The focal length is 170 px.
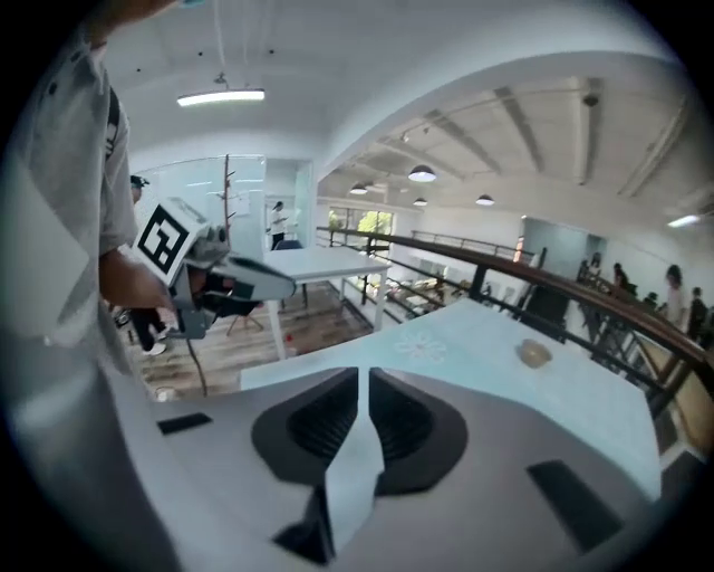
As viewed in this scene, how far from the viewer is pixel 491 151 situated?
11.371ft

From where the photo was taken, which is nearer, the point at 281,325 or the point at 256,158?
the point at 281,325

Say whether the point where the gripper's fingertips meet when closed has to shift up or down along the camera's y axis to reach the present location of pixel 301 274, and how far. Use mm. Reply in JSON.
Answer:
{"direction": "up", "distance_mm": 124}

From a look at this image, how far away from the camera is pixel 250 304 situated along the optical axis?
211mm

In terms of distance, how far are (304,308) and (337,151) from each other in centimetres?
251.9

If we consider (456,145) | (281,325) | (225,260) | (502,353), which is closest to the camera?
(225,260)

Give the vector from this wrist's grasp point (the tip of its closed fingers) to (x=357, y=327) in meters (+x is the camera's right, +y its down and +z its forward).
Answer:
(-0.050, 0.434, 1.775)

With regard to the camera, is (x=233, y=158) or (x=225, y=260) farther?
(x=233, y=158)

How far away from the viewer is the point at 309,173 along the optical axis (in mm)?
3114

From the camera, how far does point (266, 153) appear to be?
249.5cm

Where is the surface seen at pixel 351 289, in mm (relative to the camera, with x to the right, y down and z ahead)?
(-162, 74, 2563)

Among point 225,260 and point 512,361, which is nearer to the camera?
point 225,260

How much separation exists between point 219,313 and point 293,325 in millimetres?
1794

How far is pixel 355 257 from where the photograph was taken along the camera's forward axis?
1.629m

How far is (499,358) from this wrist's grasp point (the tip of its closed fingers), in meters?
0.569

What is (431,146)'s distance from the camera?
4.000 metres

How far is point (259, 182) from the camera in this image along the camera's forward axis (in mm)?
2735

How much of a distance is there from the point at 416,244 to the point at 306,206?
3.124m

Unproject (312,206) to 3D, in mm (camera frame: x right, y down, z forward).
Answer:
(-1081, -1717, 3394)

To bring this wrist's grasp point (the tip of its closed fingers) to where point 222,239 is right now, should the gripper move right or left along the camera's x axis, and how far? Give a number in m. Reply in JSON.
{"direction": "left", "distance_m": 0.187}

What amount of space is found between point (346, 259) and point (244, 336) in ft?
4.397

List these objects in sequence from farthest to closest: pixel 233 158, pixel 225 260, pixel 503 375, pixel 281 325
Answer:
pixel 233 158 → pixel 281 325 → pixel 503 375 → pixel 225 260

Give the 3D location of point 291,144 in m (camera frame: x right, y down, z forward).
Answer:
(-1.407, -2.786, 2.632)

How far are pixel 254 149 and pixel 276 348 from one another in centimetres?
351.9

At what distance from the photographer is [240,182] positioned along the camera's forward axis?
255.2 centimetres

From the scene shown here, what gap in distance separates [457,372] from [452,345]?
115 millimetres

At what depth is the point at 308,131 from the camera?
2.623 metres
